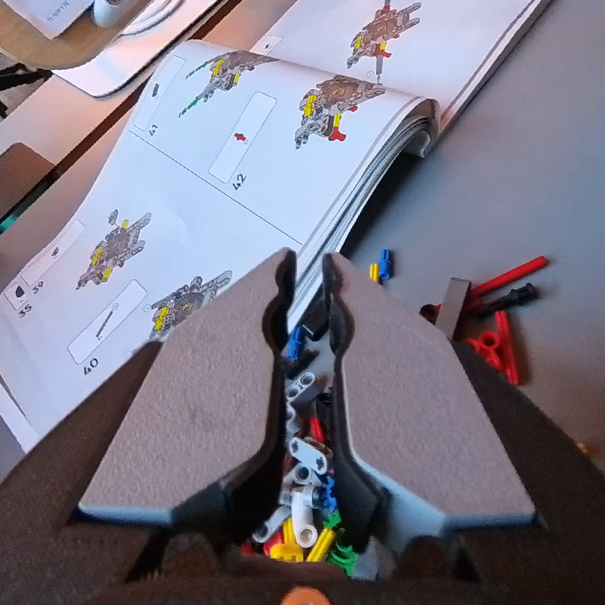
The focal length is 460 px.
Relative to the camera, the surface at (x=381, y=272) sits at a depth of 21.4 cm.
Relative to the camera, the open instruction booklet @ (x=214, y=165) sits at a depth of 27.2 cm.
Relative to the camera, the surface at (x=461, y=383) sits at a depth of 8.5 cm.
